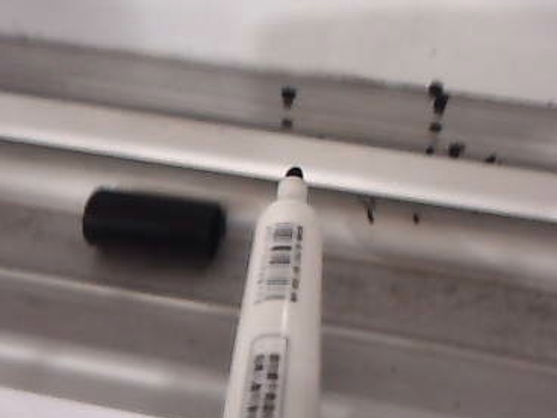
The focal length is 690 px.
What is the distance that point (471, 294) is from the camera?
161 millimetres

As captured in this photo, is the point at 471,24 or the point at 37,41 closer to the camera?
the point at 471,24

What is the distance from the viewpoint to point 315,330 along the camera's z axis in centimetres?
12.3

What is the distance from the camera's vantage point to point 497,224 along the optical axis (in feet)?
0.56

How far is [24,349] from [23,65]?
78mm

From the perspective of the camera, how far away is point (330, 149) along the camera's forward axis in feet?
0.58

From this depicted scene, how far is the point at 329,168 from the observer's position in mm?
177

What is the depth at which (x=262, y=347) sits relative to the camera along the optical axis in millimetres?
114

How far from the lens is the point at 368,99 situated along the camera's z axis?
0.560ft

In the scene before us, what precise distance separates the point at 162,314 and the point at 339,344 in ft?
0.14

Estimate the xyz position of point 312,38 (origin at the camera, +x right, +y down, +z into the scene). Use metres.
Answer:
(0.008, -0.041, 0.165)

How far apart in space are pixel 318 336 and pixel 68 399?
0.06 metres

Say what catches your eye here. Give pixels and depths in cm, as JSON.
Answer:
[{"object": "loose black cap", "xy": [152, 220], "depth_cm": 17.4}, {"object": "marker", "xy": [271, 374], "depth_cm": 10.8}]

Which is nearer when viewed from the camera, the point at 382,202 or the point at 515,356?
the point at 515,356

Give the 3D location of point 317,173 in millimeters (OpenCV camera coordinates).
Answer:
(10, -9, 178)

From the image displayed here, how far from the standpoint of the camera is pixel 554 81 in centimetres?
15.6

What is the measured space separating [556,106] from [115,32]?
0.364 ft

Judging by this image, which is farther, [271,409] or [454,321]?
[454,321]
